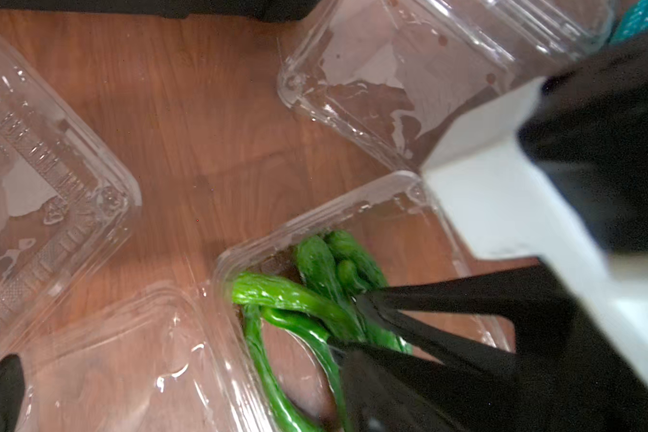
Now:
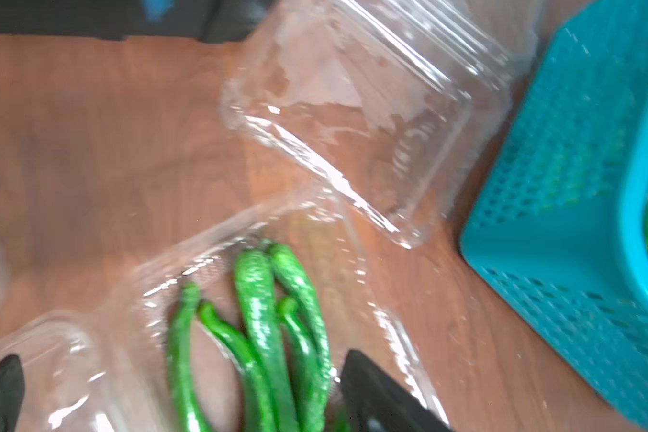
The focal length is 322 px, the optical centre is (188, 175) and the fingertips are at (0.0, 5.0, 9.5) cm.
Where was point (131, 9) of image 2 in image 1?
out of view
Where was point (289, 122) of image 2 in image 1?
[346, 100]
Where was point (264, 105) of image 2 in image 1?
[321, 83]
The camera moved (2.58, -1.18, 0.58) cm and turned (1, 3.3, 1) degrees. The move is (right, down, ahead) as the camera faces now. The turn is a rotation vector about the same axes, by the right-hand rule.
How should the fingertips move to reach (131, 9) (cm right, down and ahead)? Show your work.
Match in image 1: out of view, so can't triangulate
Depth ≈ 17.7 cm
Right of the camera ≈ -3.1 cm
Down from the camera ≈ -8.6 cm
From the fingertips = (right, down, depth) - fingertips = (-3.1, -8.6, 17.7) - (0.0, 5.0, 9.5) = (-3.1, -13.6, 8.2) cm
Between the fingers? no
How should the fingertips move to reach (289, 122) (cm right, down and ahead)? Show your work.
Match in image 1: (346, 100)
Lens distortion: small
With the camera's turn undone = (346, 100) rotated by (-1, -3.3, -1) degrees = (322, 105)
Disparity in x = 322 - 289 = 33 px
Pixels from centre = 322 - 188 = 134 px
Depth = (focal length · move right - pixels from centre · move ahead) / disparity = (322 · 2.58 - 134 · 0.58) / 33 = (830.76 - 77.72) / 33 = 753.04 / 33 = 22.8 cm
Right of the camera ≈ 7.2 cm
Down from the camera ≈ -3.5 cm
From the fingertips = (right, down, depth) - fingertips = (7.2, -3.5, 22.8) - (0.0, 5.0, 9.5) = (7.2, -8.5, 13.3) cm
Between the fingers? no
